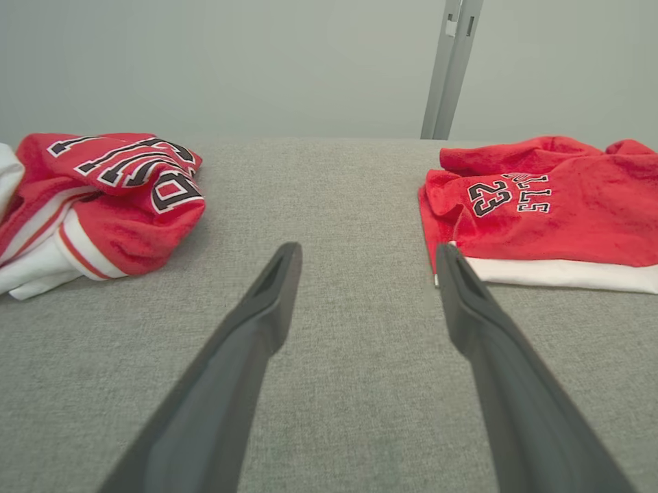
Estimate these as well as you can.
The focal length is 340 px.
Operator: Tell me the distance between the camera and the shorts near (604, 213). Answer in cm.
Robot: 24.6 centimeters
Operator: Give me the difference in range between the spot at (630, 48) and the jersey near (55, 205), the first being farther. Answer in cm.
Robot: 43.0 centimeters
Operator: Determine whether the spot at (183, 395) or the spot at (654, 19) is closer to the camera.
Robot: the spot at (183, 395)
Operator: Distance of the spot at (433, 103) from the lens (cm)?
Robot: 70.8 centimeters
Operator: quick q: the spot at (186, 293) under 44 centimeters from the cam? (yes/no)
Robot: yes
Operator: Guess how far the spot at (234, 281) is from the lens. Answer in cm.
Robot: 22.4 centimeters
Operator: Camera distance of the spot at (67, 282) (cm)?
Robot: 22.3 centimeters
